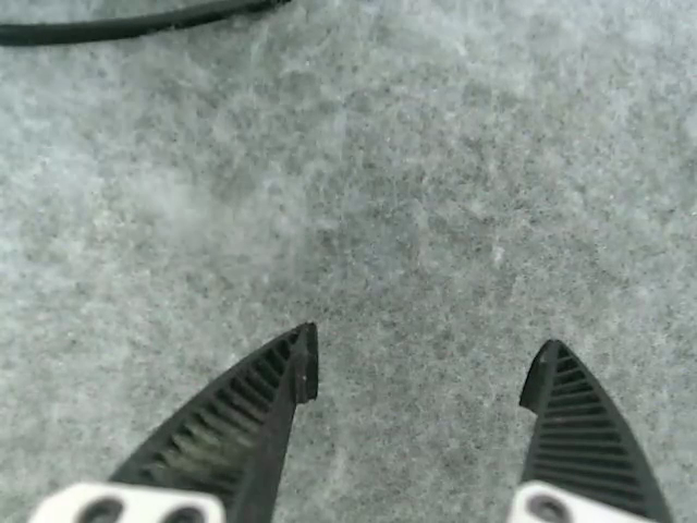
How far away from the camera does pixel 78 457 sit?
15.9 centimetres

